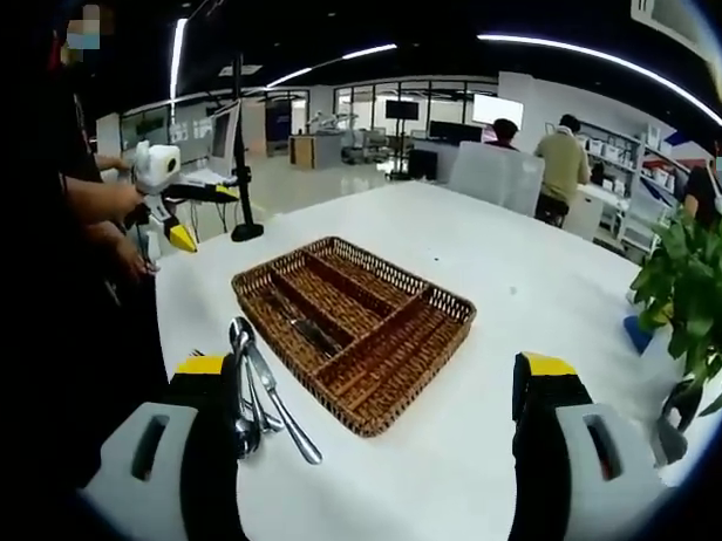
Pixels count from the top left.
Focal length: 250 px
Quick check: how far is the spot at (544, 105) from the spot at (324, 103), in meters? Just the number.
5.04

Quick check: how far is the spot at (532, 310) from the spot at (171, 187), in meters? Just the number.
0.70

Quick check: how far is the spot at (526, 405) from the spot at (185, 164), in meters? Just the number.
6.82

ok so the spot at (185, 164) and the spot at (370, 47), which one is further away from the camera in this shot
spot at (185, 164)

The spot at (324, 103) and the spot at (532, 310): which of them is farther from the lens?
spot at (324, 103)

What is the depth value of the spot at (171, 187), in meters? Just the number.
0.32

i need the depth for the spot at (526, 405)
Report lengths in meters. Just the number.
0.07

